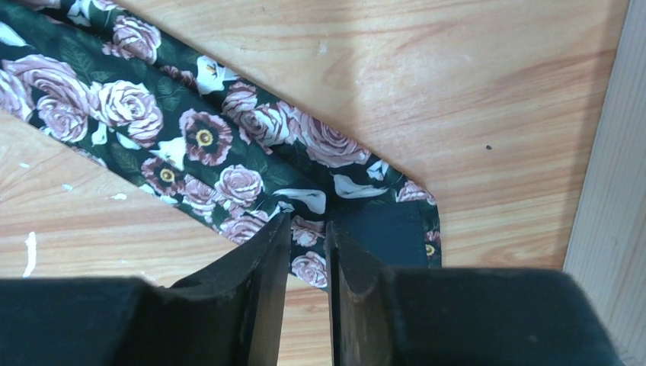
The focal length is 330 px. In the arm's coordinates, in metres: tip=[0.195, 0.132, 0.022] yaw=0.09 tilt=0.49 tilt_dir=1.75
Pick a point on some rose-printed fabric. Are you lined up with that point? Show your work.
Rose-printed fabric: at (135, 99)
Going straight down, the gripper lands at: (306, 219)
Offset right in the picture ≈ -0.069 m
Offset up in the picture ≈ 0.054 m
Picture right, in the arm's axes = (cos(yaw), sin(yaw)) = (cos(0.09), sin(0.09)) = (0.996, 0.090)
Picture up, in the arm's axes = (-sin(yaw), cos(yaw)) = (-0.090, 0.996)
Move = offset right × picture right + offset up × picture up = -0.069 × (0.996, 0.090) + 0.054 × (-0.090, 0.996) = (-0.074, 0.048) m
Goal = tip + move = (0.195, 0.132) + (-0.074, 0.048) = (0.121, 0.180) m
Length of the move = √((-0.074)² + 0.048²) = 0.088 m
Lined up (within 0.02 m)? 0.088 ≥ 0.02, so no
